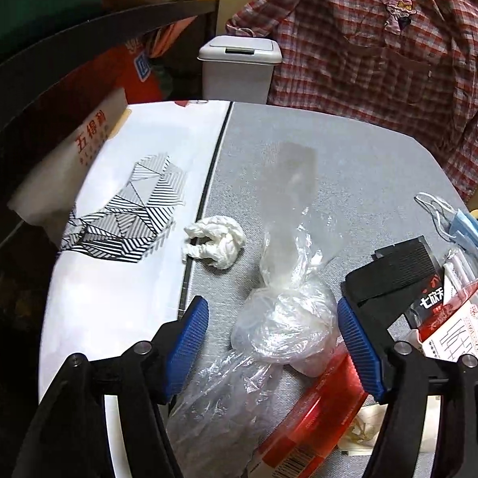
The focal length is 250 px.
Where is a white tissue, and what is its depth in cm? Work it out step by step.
Position in the image: (225, 233)
Opposite edges: (206, 258), (222, 216)
Span in pixels = √((222 - 206)² + (258 - 216)²) = 45 px
Actual span ≈ 3.1 cm
Depth = focal length · actual span / span in pixels = 250 · 3.1 / 45 = 17.2 cm
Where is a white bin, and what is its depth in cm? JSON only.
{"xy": [238, 66], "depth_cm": 45.4}
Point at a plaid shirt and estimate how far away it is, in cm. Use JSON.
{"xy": [437, 70], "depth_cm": 45.9}
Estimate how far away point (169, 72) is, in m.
0.57
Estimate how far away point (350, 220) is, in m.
0.22
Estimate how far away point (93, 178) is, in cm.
19.0
